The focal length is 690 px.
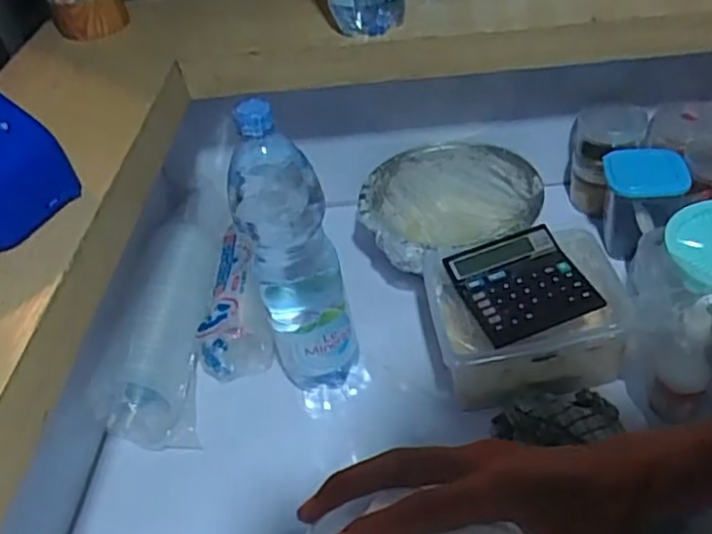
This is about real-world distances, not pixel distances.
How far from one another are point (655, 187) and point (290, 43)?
1.504 ft

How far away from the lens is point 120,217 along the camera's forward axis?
599 mm

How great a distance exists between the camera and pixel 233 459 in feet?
2.440

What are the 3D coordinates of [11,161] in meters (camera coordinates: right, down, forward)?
(-0.256, -0.080, 0.550)

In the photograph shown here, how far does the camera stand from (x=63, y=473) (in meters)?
0.703

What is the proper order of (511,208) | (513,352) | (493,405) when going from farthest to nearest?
(511,208) → (493,405) → (513,352)

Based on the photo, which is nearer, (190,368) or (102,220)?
(102,220)

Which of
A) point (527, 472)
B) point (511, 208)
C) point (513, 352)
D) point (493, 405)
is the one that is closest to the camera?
point (527, 472)

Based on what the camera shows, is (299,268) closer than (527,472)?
No

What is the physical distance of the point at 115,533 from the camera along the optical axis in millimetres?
702

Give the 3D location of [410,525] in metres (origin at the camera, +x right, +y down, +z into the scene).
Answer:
(0.025, 0.116, 0.310)

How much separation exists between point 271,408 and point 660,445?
495 mm

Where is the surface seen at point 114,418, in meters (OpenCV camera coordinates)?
(-0.251, 0.159, 0.766)

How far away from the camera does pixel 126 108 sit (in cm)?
69.2

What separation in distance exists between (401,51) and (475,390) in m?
0.375

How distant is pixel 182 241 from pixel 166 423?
0.225 meters

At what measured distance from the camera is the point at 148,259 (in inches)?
34.18

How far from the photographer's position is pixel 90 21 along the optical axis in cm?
80.1

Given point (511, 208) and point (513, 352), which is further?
point (511, 208)

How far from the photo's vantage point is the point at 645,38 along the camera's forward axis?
703mm

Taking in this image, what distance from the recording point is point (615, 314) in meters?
0.655

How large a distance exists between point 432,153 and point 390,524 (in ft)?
2.250

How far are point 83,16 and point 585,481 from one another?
0.729 meters
